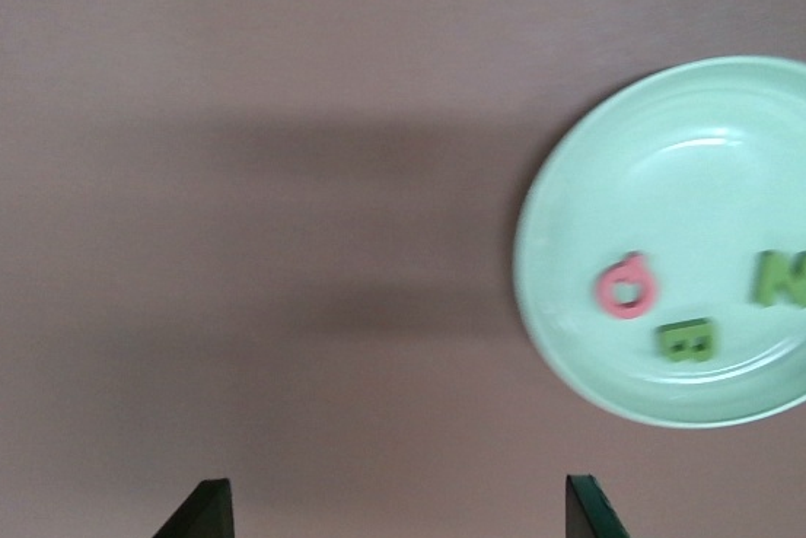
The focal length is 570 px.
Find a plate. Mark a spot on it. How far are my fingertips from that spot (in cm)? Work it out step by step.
Where the fingertips would meet: at (399, 486), depth ~ 16.4 cm
Plate: at (710, 120), depth ~ 28.4 cm
Ahead = object depth - fingertip depth = 28.4 - 16.4 = 12.0 cm
Right of the fingertips ~ 15.0 cm
Down from the fingertips ~ -14.1 cm
Straight-line distance = sqrt(ahead**2 + right**2 + down**2) = sqrt(12.0**2 + 15.0**2 + (-14.1)**2) = 23.8 cm
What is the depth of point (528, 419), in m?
0.356
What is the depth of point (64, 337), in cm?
37.4
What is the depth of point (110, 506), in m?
0.417
